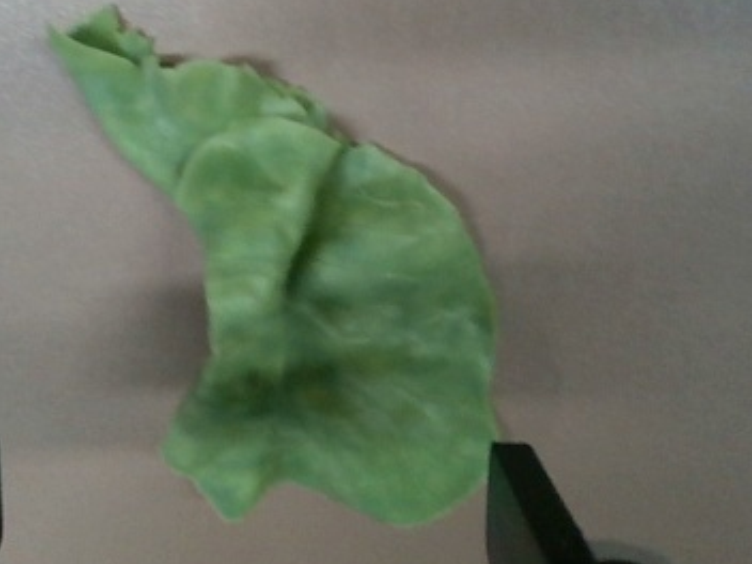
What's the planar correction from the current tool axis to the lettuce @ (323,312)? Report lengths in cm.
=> Right 1.7 cm; up 2.5 cm.
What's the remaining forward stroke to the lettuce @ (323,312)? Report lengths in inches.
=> 1.4 in.
